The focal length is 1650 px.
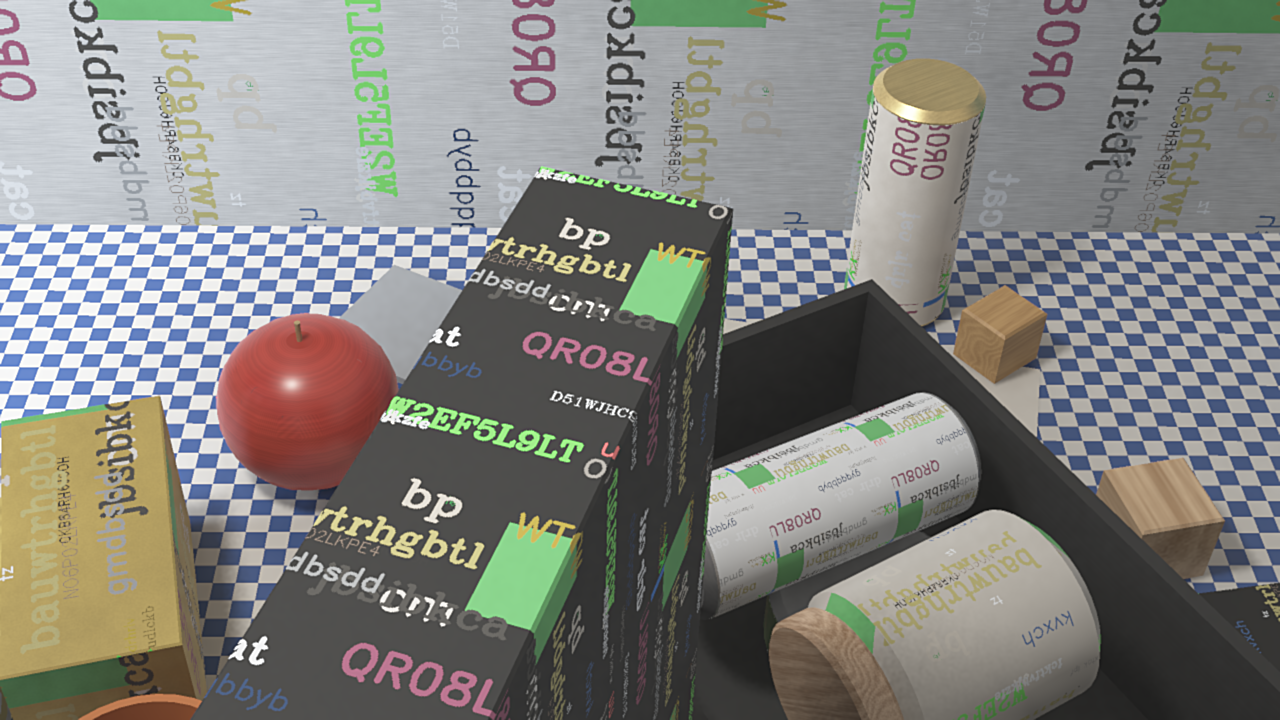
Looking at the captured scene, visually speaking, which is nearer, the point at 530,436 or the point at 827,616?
the point at 530,436

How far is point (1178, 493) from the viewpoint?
71.5 centimetres

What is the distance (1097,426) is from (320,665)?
22.31 inches

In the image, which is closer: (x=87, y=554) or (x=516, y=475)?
(x=516, y=475)

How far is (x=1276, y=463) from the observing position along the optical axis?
2.571 feet

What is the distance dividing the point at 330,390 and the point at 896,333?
0.252 metres

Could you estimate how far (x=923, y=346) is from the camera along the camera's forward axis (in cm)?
72.6

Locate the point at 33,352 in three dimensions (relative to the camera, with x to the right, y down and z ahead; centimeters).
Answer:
(-30.1, -0.4, 81.7)

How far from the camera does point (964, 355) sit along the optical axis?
825mm

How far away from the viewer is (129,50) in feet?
3.516

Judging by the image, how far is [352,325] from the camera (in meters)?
0.741

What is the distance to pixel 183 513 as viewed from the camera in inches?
27.75

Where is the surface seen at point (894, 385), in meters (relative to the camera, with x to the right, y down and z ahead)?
(0.117, 0.012, 0.759)

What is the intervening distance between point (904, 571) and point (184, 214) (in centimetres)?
73.0

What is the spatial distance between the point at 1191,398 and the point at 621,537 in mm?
520

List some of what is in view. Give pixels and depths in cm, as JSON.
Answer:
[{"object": "can", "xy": [915, 182], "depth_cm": 78.0}]

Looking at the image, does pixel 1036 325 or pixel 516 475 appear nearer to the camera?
pixel 516 475

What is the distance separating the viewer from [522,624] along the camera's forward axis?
316 mm
